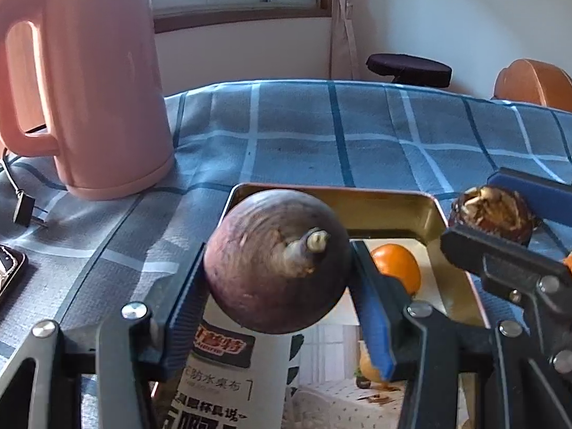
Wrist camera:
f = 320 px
Between the big round purple-brown fruit at (276, 261) and the gold-walled tray at (370, 199), the nearer to the camera turns out to be the big round purple-brown fruit.
The physical width of the big round purple-brown fruit at (276, 261) comes out to 1.9 inches.
The estimated depth of the pink kettle at (87, 81) from the camera is 9.7 inches.
